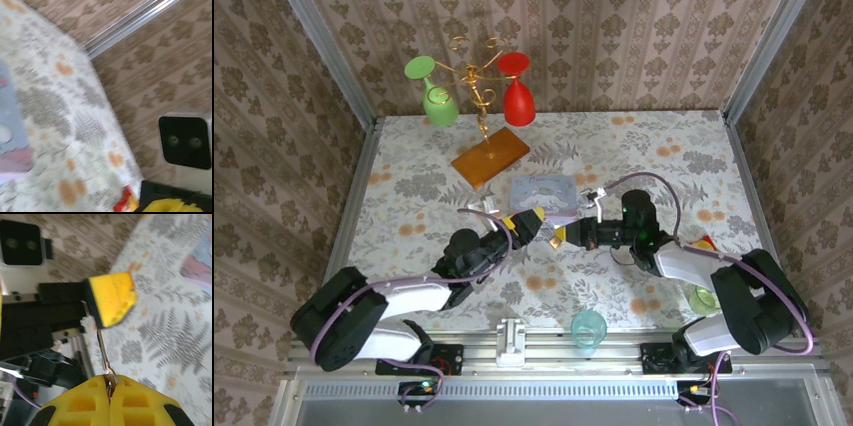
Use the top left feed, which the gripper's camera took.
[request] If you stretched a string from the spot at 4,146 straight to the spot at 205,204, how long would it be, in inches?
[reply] 6 in
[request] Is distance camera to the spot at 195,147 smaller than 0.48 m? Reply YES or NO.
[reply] YES
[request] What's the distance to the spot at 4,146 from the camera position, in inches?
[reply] 9 in
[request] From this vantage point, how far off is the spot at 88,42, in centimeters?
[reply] 87 cm
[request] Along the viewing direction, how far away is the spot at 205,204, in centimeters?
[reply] 18 cm
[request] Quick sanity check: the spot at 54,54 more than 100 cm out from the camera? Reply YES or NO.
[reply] NO
